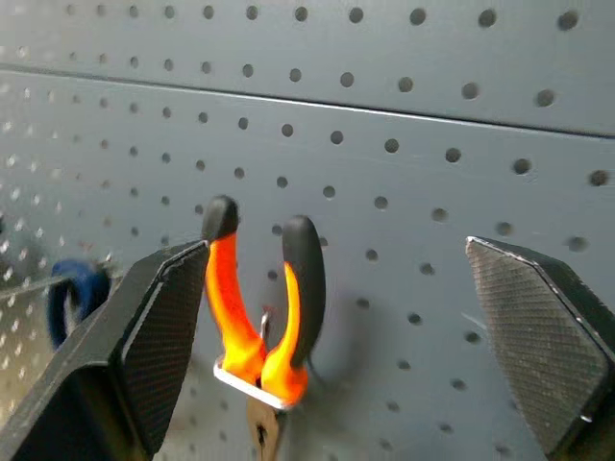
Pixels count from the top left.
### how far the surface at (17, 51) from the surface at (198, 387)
approximately 24.7 cm

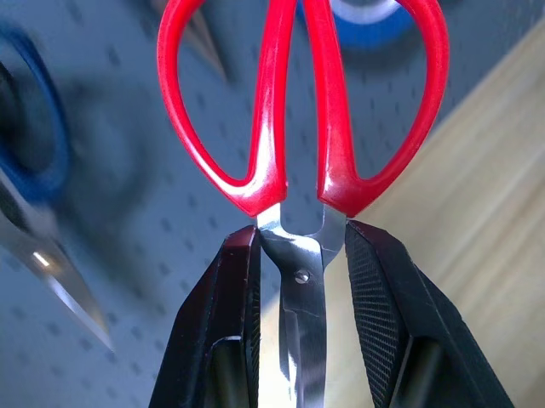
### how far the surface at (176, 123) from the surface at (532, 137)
approximately 32.0 cm

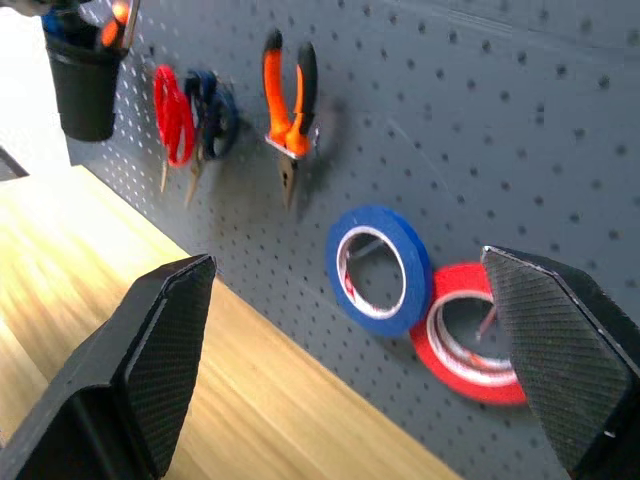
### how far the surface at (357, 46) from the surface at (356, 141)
approximately 7.6 cm

